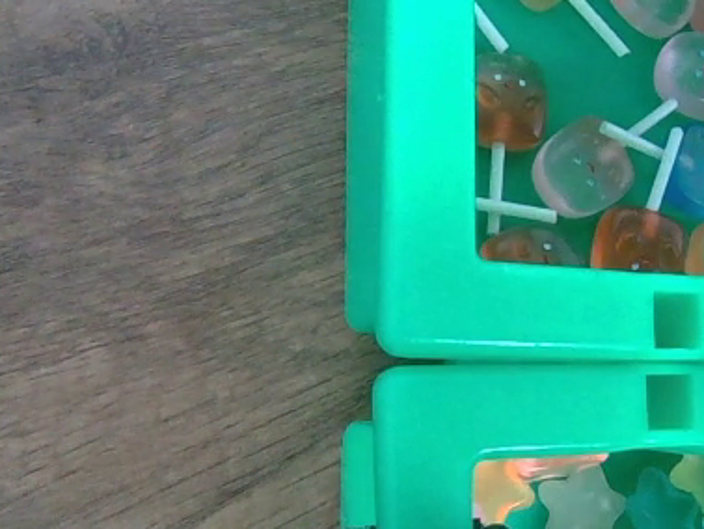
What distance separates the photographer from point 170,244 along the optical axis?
15.3 centimetres

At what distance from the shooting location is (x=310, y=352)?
0.507ft

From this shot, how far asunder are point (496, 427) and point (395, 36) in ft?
0.147

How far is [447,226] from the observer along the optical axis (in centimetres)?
7.8

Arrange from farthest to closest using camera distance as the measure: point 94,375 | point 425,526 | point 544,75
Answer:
1. point 544,75
2. point 94,375
3. point 425,526

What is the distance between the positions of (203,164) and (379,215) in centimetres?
8.5

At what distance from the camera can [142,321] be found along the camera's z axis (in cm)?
15.0

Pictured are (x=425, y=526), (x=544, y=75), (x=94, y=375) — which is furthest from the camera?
(x=544, y=75)

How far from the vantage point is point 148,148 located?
0.511 ft

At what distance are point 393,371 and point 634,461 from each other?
0.098m

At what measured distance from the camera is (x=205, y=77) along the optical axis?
0.160 metres

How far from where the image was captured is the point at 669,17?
17.5cm

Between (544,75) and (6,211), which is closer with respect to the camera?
(6,211)

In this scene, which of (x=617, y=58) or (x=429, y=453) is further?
(x=617, y=58)

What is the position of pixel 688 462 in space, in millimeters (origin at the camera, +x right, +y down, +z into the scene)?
(76, 45, 157)

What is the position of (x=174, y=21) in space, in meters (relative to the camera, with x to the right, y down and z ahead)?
(-0.037, -0.051, 0.161)

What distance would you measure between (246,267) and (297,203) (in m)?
0.017

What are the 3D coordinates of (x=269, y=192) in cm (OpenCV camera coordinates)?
(-1.7, -1.5, 15.9)

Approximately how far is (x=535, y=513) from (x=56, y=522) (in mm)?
95

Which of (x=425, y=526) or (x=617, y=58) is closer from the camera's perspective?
(x=425, y=526)

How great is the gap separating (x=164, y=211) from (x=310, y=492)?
0.213ft

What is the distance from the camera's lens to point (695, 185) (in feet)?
0.540

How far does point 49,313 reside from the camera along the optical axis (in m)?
0.147
